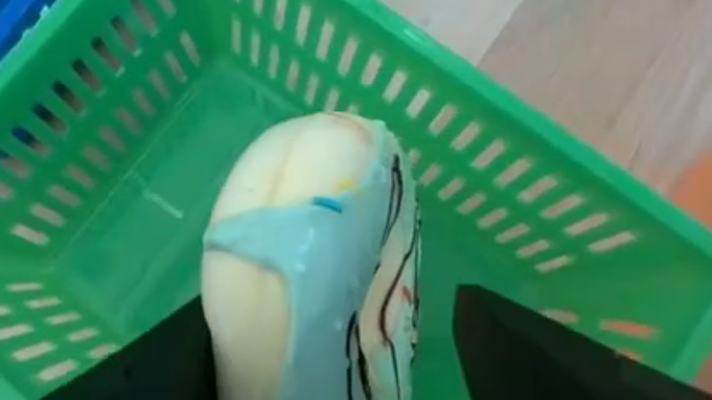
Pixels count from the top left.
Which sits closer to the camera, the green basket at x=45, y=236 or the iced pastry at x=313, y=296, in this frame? The iced pastry.
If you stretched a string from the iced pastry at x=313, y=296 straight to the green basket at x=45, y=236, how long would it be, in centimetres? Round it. Roughly 11 cm.
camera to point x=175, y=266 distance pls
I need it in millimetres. Roughly 161 mm.
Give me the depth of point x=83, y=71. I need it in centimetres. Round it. Roughly 13 cm.
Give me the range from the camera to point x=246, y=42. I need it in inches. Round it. Roughly 6 in.
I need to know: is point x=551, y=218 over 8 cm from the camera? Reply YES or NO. YES.
